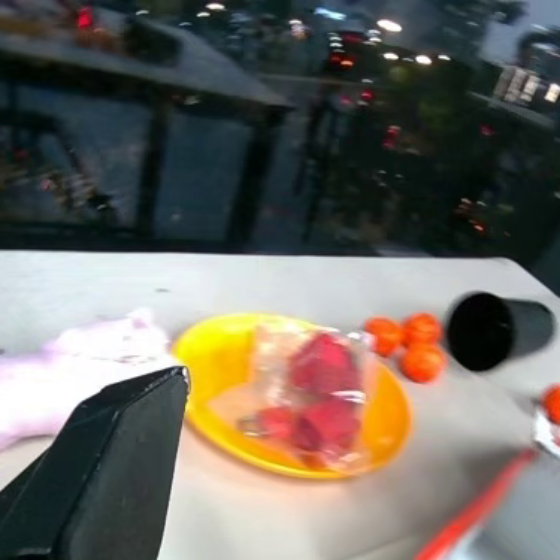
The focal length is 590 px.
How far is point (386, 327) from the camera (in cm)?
56.9
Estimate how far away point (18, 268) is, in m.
0.506
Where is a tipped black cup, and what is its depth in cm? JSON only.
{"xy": [496, 329], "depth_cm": 62.3}
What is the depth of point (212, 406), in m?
0.425
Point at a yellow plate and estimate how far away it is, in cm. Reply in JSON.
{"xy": [208, 415], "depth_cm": 41.4}
